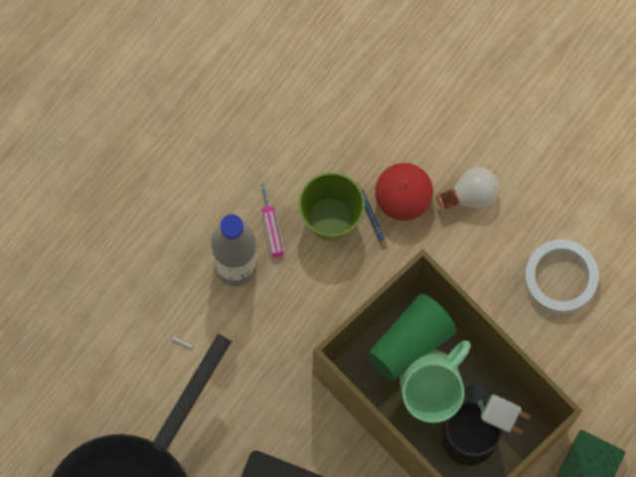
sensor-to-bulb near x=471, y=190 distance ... 10.4 feet
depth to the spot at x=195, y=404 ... 10.3 feet
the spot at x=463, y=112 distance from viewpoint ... 10.7 feet
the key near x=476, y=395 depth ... 10.0 feet
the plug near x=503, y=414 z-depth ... 9.9 feet
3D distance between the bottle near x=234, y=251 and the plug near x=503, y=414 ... 1.4 feet
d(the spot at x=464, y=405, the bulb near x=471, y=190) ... 1.0 feet
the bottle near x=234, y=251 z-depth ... 9.9 feet
